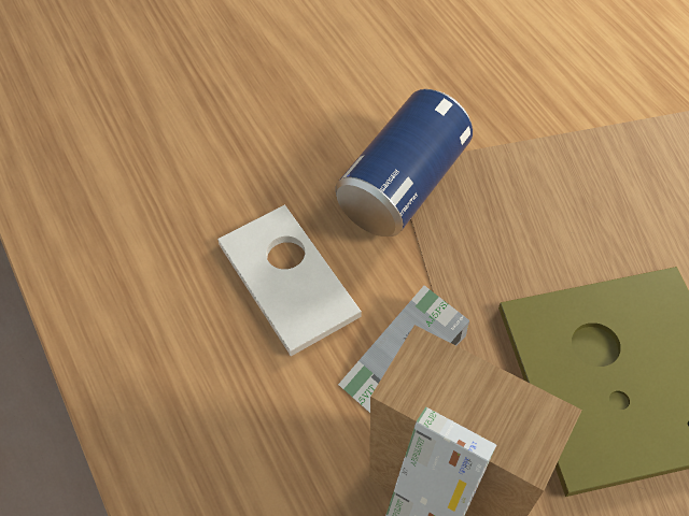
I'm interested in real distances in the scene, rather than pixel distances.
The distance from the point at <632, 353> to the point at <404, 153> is 23.5 cm.
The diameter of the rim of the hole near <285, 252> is 3.3 cm.
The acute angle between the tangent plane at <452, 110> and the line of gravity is 63 degrees.
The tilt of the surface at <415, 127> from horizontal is 0 degrees.
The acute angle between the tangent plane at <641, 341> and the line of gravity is 90 degrees.
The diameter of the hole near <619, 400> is 1.5 cm.
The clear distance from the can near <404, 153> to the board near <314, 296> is 3.7 cm.
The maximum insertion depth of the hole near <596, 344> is 0.7 cm.
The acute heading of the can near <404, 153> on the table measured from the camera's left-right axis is 56 degrees.
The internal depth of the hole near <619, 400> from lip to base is 0.3 cm.
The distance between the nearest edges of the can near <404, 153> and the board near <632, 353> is 9.8 cm.
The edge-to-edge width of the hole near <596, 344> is 3.7 cm.
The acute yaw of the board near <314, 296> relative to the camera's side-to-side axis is 58 degrees.
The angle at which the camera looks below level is 59 degrees.
